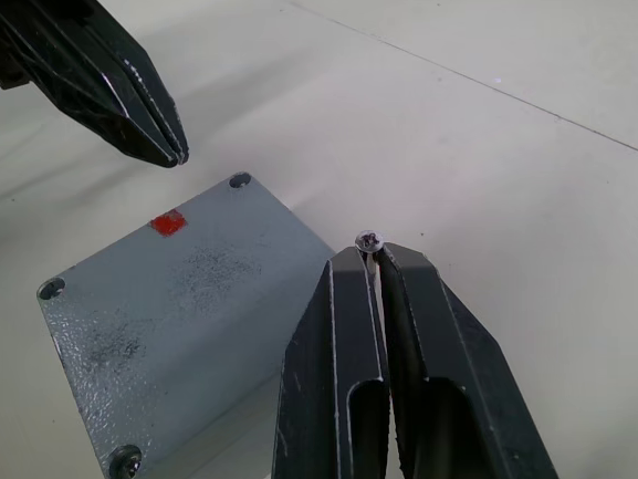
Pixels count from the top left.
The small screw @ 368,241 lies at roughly 4 inches from the camera.
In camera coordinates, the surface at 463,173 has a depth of 9 inches.
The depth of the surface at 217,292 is 5 inches.
